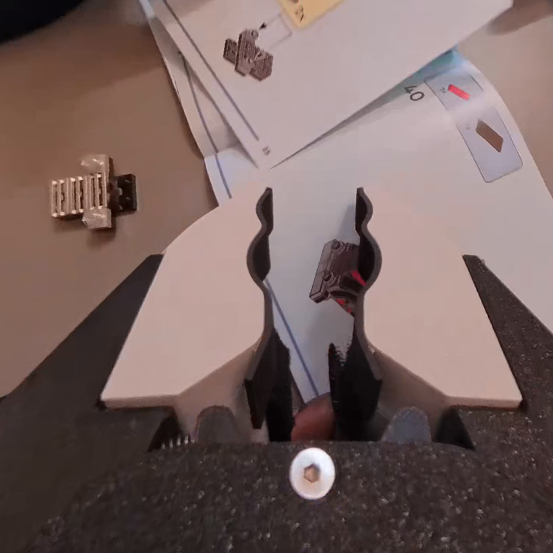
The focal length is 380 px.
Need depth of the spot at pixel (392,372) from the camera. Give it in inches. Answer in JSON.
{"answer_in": 2.8}
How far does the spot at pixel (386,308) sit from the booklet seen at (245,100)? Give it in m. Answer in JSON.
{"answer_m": 0.126}
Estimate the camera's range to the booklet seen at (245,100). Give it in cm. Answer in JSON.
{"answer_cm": 16.3}
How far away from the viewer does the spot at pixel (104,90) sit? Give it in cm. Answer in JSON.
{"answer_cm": 17.7}
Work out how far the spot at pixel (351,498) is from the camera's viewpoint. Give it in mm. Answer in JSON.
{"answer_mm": 53}
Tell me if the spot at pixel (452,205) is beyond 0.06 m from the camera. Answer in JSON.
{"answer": true}
